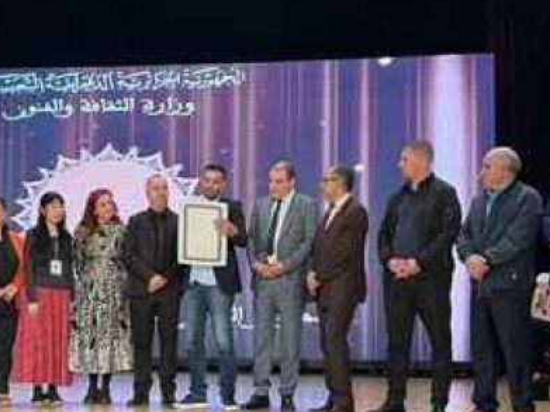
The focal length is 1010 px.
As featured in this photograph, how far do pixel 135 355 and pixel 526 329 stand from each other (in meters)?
1.97

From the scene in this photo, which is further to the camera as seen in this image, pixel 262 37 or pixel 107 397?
pixel 262 37

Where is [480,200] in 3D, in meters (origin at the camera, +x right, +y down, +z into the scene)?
(0.88, -0.02, 4.46)

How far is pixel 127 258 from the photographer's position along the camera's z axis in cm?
510

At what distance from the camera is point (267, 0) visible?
8.50 m

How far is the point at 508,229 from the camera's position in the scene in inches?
169

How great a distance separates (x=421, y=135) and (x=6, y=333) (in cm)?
444

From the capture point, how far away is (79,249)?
5219 millimetres

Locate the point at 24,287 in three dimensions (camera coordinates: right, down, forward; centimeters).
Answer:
(-129, 42, 513)

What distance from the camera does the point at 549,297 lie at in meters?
4.15

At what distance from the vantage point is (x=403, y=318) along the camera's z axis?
181 inches

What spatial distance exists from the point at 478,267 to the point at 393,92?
4.46 m

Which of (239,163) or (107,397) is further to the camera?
(239,163)

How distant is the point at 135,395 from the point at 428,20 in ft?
15.2

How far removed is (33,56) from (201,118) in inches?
61.7

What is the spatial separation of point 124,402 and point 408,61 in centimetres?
446

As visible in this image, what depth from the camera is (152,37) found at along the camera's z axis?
28.3 ft

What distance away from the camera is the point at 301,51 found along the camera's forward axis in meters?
8.63

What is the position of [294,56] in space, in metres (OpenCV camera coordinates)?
(0.16, -1.25, 8.65)

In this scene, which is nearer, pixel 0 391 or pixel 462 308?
pixel 0 391

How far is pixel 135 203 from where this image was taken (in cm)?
851
